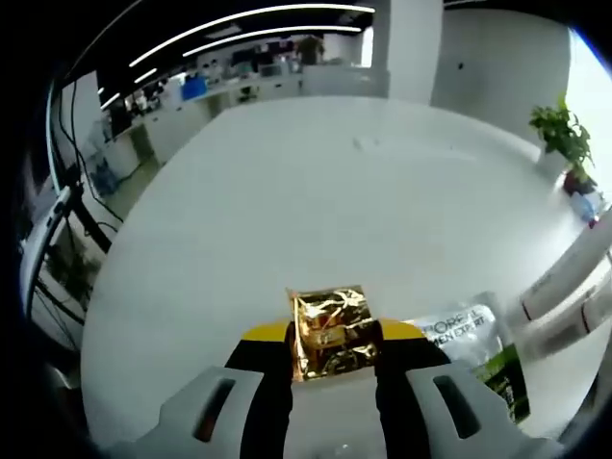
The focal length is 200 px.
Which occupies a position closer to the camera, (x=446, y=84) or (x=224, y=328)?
(x=224, y=328)

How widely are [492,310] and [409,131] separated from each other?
45.4 cm

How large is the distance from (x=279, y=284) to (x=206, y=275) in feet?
0.255

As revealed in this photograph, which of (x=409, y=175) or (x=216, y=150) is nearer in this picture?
(x=409, y=175)

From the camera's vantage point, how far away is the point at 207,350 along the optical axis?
132mm

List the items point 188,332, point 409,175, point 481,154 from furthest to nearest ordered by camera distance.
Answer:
point 481,154 > point 409,175 > point 188,332

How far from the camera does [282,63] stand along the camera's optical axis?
250.4 centimetres

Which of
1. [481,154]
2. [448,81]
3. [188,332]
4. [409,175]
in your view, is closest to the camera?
[188,332]

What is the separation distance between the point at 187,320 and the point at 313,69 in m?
1.099

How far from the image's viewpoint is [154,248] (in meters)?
0.214

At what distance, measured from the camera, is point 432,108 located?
70.3 cm

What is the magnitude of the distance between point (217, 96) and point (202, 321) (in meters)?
2.732

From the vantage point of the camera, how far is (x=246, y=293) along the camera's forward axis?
0.553 feet

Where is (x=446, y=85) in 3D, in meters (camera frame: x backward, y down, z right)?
(-1.807, -2.083, 1.907)

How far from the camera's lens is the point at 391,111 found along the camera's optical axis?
56.9 centimetres

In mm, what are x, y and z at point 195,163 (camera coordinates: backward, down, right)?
(-368, -139, -234)

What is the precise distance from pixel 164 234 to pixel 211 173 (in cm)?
14.2

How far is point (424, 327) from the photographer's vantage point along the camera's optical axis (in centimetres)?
13.1

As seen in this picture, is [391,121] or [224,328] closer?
[224,328]

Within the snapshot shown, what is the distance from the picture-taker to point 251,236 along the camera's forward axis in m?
0.215

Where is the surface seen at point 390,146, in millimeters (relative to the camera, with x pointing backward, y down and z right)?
(-352, -164, 161)

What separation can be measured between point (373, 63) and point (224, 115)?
7.890 ft

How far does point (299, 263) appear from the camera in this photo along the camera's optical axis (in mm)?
187
